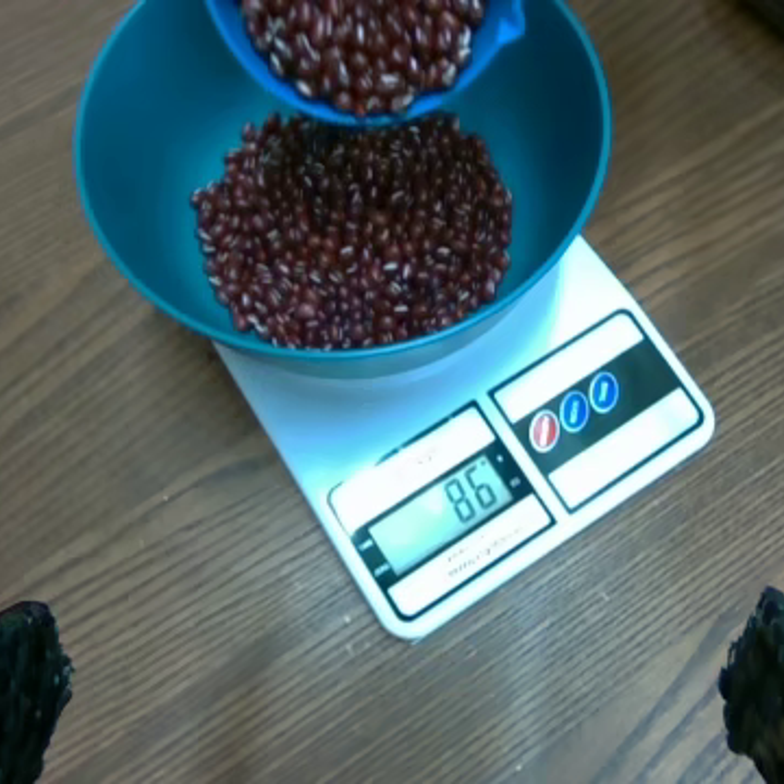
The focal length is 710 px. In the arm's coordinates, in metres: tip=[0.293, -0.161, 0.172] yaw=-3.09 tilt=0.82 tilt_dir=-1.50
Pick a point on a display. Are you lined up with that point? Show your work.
Display: at (467, 493)
Spot straight below the gripper: (415, 655)
Offset right in the image ≈ 0.019 m
Offset up in the image ≈ 0.057 m
Image right, in the arm's axes = (cos(yaw), sin(yaw)) = (cos(-3.09), sin(-3.09)) = (-0.999, -0.052)
Image up, in the arm's axes = (-sin(yaw), cos(yaw)) = (0.052, -0.999)
Move = offset right × image right + offset up × image up = 0.019 × (-0.999, -0.052) + 0.057 × (0.052, -0.999) = (-0.016, -0.058) m
Goal = tip + move = (0.293, -0.161) + (-0.016, -0.058) = (0.277, -0.219) m
Distance to move = √((-0.016)² + (-0.058)²) = 0.060 m
Lined up (within 0.02 m)? 0.060 ≥ 0.02, so no
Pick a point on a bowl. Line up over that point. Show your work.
Bowl: at (173, 96)
Spot straight below the gripper: (415, 655)
Offset right in the image ≈ -0.090 m
Offset up in the image ≈ 0.191 m
Image right, in the arm's axes = (cos(yaw), sin(yaw)) = (cos(-3.09), sin(-3.09)) = (-0.999, -0.052)
Image up, in the arm's axes = (-sin(yaw), cos(yaw)) = (0.052, -0.999)
Move = offset right × image right + offset up × image up = -0.090 × (-0.999, -0.052) + 0.191 × (0.052, -0.999) = (0.100, -0.186) m
Goal = tip + move = (0.293, -0.161) + (0.100, -0.186) = (0.393, -0.347) m
Distance to move = √(0.100² + (-0.186)²) = 0.211 m
Lined up already (within 0.02 m)? 0.211 ≥ 0.02, so no
